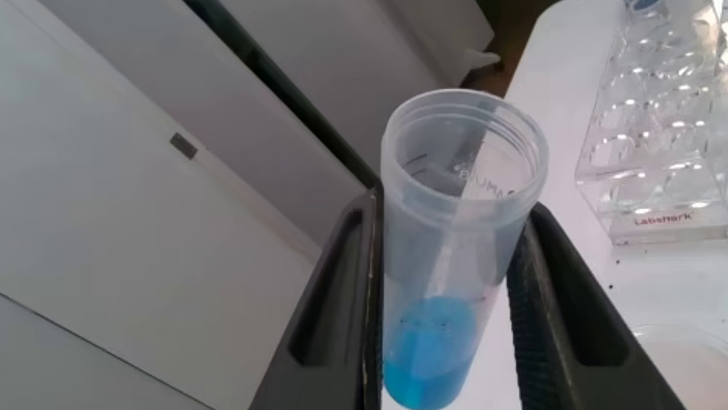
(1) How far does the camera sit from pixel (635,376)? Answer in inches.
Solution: Roughly 2.8 inches.
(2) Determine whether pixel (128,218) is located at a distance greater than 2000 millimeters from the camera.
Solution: No.
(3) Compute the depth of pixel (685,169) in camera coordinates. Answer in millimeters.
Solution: Roughly 285 millimeters.
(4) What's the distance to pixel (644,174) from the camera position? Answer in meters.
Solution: Roughly 0.299 meters.
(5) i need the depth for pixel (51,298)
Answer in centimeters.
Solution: Roughly 86.8 centimeters.
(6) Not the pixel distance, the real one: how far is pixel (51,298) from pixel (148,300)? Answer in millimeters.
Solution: Roughly 153 millimeters.
